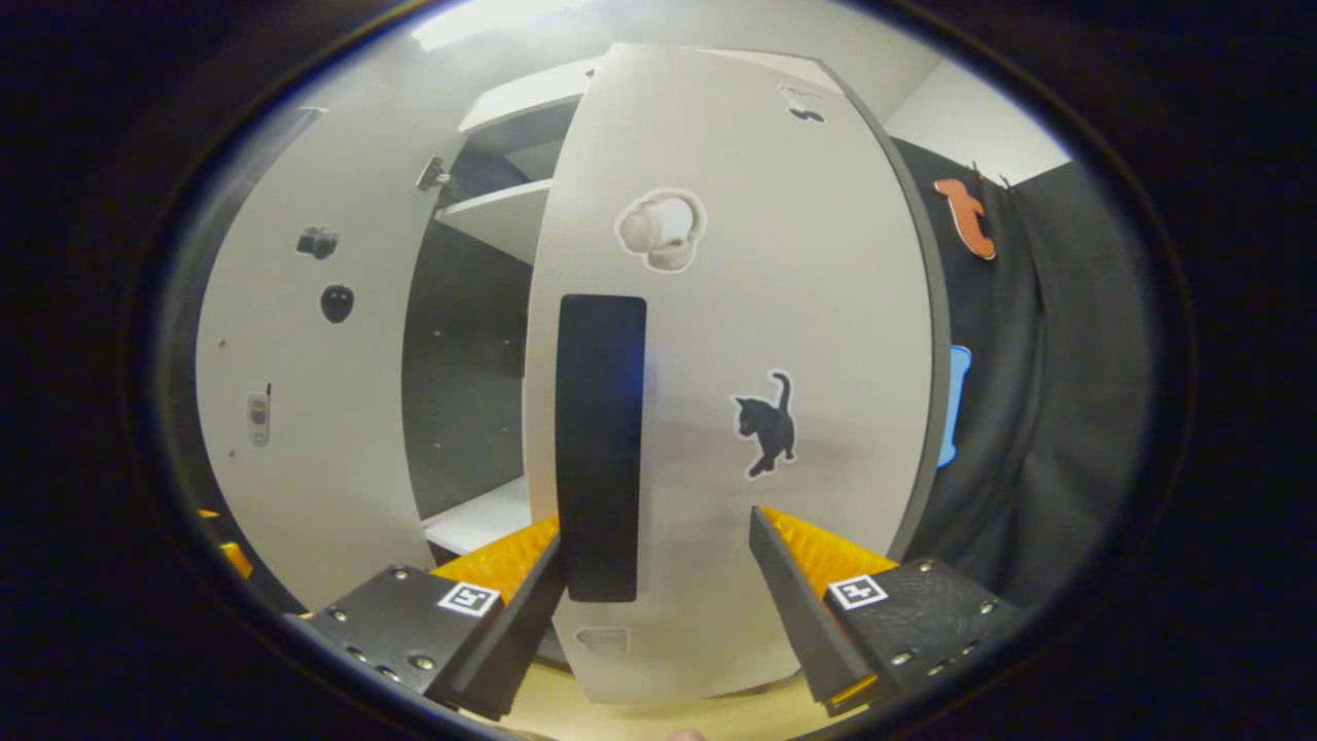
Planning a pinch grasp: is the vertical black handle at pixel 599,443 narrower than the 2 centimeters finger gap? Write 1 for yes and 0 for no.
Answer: 0
